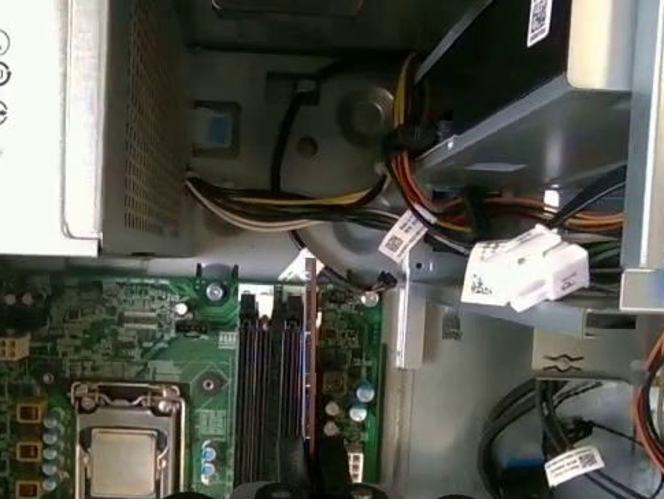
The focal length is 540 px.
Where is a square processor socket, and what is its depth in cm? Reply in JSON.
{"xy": [122, 455], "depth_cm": 25.1}
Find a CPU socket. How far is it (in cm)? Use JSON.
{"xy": [128, 422], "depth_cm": 25.0}
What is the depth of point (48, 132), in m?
0.106
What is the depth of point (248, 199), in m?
0.245
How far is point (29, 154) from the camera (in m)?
0.106
